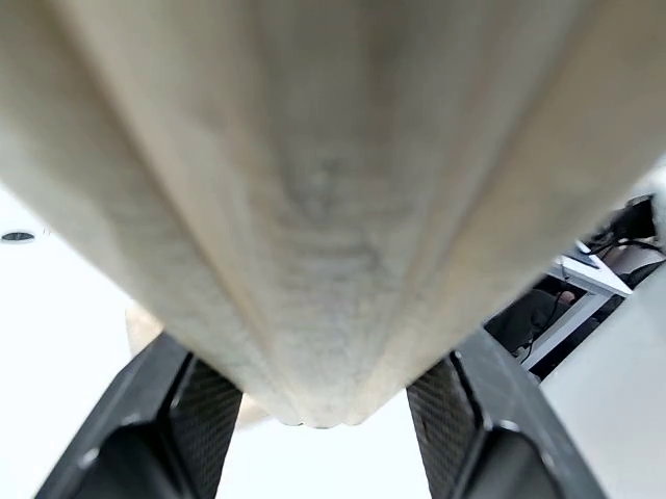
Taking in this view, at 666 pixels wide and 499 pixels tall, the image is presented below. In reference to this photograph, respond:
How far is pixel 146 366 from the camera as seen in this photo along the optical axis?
2.41 inches

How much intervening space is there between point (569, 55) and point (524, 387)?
0.170ft

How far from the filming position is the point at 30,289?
31.0 centimetres

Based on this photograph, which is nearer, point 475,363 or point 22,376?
point 475,363

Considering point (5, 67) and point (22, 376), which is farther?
point (22, 376)

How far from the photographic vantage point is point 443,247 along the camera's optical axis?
0.04 meters

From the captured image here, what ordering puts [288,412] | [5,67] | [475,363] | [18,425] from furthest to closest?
[18,425] → [288,412] → [475,363] → [5,67]

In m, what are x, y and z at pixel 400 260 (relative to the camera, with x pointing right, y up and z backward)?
(0.009, 0.001, -0.044)

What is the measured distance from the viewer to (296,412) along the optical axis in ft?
0.28

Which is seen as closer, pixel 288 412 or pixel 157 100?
pixel 157 100

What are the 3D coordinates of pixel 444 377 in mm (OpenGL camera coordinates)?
(22, -22, -62)

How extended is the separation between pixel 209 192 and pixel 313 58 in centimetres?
1.8

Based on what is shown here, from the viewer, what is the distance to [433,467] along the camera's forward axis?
2.67 inches

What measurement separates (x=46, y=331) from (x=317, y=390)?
334 millimetres

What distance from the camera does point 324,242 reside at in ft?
0.13

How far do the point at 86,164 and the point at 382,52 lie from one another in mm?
33

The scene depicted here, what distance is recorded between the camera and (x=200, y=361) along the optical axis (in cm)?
6.4

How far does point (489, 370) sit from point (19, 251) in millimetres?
468

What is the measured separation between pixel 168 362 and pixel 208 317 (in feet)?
0.06

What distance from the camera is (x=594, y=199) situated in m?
0.04

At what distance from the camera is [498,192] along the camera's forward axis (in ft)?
0.12

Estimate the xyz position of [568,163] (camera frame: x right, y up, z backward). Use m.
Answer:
(0.027, 0.012, -0.036)

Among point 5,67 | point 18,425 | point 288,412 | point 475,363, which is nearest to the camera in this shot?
point 5,67
